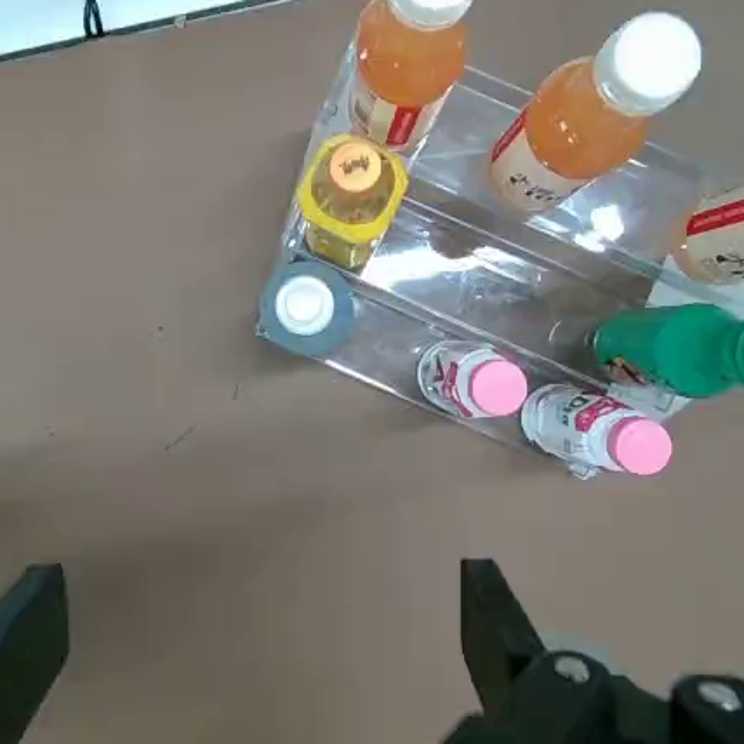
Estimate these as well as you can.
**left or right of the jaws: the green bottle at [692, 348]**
Right

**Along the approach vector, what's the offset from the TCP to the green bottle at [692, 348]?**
Approx. 285 millimeters

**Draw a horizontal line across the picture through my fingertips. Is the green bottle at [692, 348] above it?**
Yes

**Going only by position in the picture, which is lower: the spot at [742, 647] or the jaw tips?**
The spot at [742, 647]

